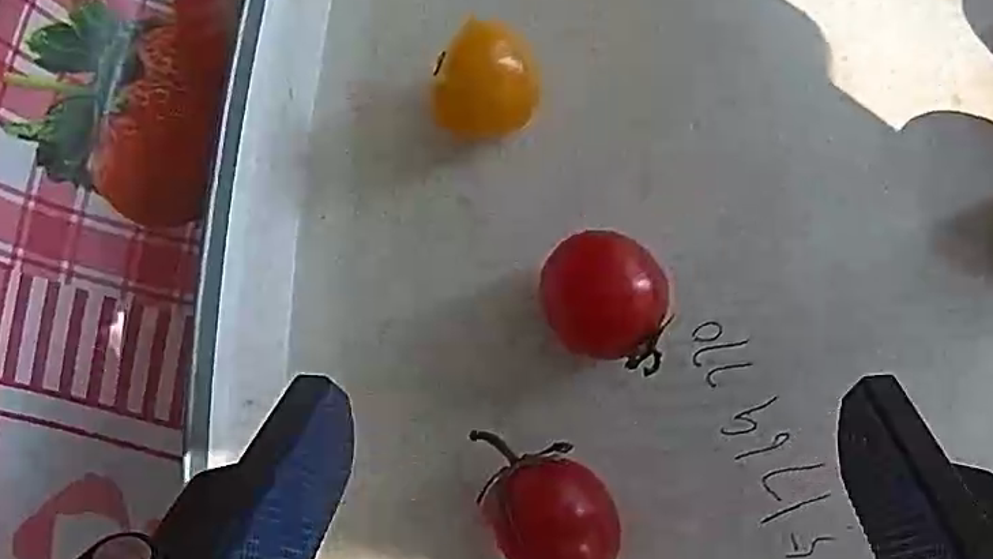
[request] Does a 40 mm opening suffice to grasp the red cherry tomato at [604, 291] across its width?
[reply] Yep
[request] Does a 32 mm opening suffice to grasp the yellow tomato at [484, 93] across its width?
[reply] Yep
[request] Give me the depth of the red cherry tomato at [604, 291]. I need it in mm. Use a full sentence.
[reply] The red cherry tomato at [604, 291] has a depth from the camera of 137 mm.
